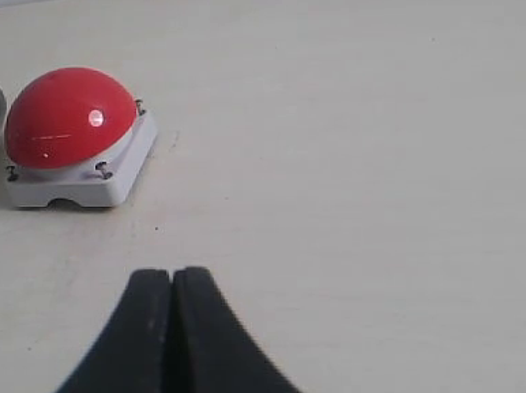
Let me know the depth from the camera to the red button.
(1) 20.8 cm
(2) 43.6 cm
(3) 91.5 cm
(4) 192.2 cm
(2) 43.6 cm
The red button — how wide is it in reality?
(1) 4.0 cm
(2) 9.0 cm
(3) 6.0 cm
(2) 9.0 cm
